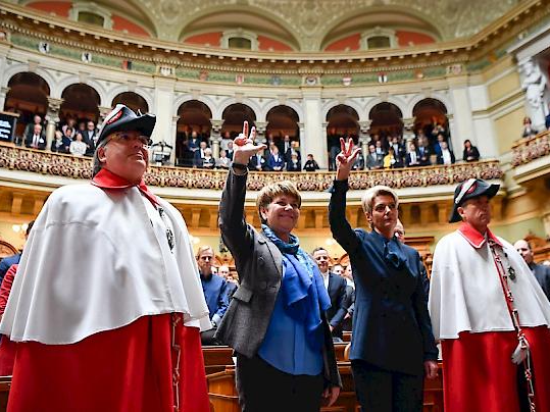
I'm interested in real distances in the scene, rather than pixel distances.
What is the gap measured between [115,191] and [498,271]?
7.05 ft

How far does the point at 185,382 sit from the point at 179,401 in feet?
0.21

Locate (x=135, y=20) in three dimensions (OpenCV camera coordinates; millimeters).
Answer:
(-4764, -6313, 15751)

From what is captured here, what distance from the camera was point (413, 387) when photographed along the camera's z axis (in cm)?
228

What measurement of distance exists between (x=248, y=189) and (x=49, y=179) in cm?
508

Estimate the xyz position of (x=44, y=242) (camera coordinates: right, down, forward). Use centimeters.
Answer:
(-81, 13, 162)

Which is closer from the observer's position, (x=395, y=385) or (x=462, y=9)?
(x=395, y=385)

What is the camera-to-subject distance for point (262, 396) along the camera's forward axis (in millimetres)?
2036

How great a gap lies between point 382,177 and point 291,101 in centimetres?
411

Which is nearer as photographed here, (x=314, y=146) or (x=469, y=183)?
(x=469, y=183)

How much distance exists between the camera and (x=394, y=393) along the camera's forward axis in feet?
7.48

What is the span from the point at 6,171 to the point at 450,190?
1151cm

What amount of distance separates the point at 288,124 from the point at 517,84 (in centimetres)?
781

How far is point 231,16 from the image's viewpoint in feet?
53.5

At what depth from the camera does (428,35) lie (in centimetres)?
1640

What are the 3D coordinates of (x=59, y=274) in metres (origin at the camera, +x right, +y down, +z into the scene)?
(-0.74, 0.24, 1.59)

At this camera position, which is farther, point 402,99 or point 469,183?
point 402,99

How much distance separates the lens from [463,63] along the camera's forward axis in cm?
1470

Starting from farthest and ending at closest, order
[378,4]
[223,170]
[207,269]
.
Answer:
[378,4], [223,170], [207,269]

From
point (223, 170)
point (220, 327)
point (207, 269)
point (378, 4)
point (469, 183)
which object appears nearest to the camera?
point (220, 327)

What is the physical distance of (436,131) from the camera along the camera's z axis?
14.8 meters

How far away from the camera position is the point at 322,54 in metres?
15.1

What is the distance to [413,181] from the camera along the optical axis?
13211 millimetres
